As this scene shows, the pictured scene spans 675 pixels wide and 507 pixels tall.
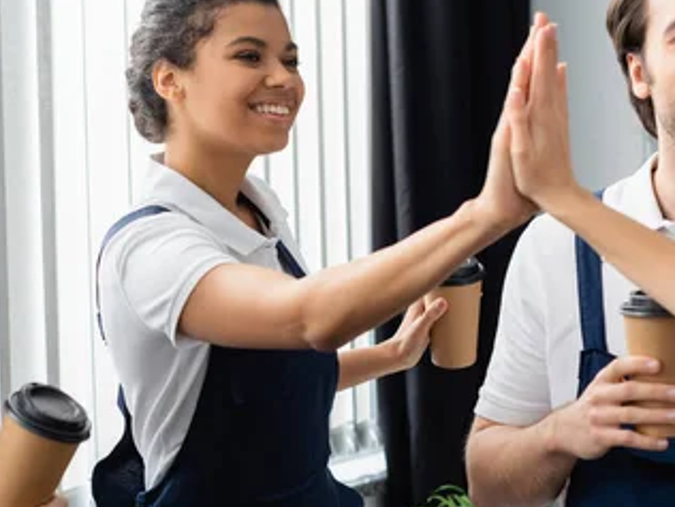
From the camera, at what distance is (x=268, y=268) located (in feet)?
6.59

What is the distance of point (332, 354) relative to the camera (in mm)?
2206

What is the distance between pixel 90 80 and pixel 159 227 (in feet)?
3.42

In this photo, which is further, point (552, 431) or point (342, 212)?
point (342, 212)

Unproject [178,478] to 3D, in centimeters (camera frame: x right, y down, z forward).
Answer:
(-22, 31, 203)

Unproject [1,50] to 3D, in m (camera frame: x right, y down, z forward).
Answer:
(-0.63, -0.38, 2.73)

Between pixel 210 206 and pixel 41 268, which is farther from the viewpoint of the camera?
pixel 41 268

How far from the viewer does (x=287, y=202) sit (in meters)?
3.52

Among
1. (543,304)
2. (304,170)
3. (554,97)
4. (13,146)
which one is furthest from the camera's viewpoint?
(304,170)

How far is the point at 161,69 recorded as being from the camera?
7.17 feet

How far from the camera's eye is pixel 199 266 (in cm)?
187

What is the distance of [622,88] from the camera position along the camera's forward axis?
3756mm

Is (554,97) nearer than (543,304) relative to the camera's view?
Yes

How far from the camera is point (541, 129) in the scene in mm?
1643

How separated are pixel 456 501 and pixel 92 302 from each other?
1143mm

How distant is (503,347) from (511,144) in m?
0.48

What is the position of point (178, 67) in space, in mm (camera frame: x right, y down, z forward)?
(-236, -276, 2179)

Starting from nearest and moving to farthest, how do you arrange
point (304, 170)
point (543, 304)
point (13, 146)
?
point (543, 304) < point (13, 146) < point (304, 170)

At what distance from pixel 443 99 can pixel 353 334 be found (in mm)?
1967

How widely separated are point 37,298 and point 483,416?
1101 mm

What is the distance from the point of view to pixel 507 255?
3839 millimetres

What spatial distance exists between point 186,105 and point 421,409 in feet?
5.34

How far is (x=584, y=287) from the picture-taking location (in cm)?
197
